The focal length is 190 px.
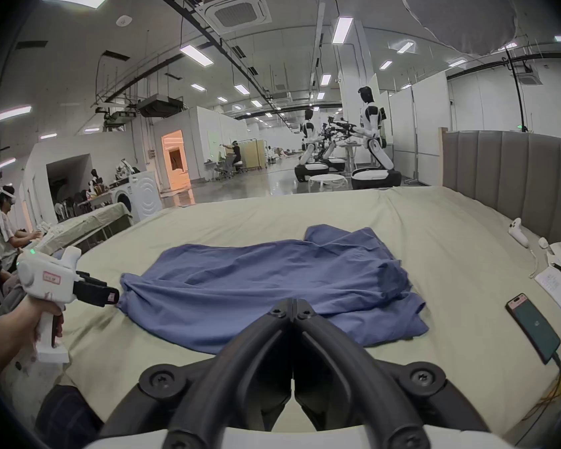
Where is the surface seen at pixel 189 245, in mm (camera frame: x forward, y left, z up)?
(554, 288, -68)

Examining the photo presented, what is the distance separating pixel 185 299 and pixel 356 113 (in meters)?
6.500

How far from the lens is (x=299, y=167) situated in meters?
3.935

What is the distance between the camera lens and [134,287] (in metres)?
0.340

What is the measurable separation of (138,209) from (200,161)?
537.2cm

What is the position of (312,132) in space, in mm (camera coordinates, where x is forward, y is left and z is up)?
(3588, -653, 1915)

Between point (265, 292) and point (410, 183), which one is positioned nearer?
point (265, 292)

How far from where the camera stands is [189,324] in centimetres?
27.2

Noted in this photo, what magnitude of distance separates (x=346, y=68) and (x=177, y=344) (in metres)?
7.088

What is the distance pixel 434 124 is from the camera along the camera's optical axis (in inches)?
75.94

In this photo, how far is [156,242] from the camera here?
66.9cm

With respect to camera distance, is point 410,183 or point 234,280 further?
point 410,183

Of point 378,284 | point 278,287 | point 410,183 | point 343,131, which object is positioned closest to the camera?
point 378,284

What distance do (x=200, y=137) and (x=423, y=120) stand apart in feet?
23.789

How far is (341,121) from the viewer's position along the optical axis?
213.3 centimetres

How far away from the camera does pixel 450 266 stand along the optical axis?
29.6 cm

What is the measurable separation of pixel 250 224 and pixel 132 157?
8.380 metres

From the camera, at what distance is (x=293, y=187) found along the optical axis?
3.888 meters

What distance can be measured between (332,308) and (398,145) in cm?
428.9

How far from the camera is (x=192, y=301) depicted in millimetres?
318

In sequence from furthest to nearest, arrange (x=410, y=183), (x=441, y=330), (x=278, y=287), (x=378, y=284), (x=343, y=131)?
1. (x=410, y=183)
2. (x=343, y=131)
3. (x=278, y=287)
4. (x=378, y=284)
5. (x=441, y=330)

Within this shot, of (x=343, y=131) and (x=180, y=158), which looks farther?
(x=180, y=158)

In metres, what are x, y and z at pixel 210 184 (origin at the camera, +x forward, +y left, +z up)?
(6.409, 2.510, 1.421)
